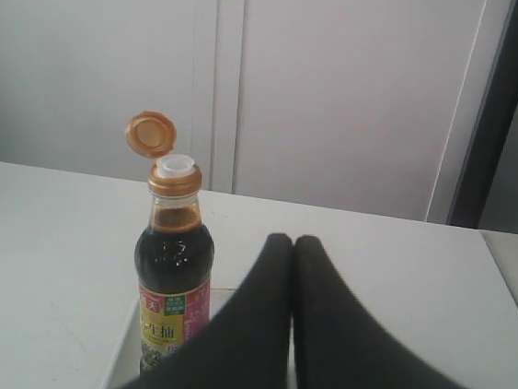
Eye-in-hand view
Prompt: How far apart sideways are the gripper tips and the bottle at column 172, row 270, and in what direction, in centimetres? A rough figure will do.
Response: 9 cm to the left

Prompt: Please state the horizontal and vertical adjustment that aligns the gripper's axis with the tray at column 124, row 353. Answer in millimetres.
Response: 170 mm to the left and 289 mm down

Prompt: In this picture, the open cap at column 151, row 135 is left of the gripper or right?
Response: left

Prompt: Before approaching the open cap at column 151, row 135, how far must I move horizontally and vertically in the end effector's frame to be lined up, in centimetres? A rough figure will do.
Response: 11 cm to the left and 5 cm down

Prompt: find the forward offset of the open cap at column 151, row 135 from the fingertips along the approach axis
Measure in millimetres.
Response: 251 mm

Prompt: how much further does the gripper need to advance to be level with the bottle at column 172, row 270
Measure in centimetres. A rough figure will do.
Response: 21 cm

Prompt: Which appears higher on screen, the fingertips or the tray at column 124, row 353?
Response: the fingertips

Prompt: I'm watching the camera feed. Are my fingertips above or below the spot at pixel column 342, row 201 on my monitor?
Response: below

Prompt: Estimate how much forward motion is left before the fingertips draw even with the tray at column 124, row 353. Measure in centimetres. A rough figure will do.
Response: 27 cm

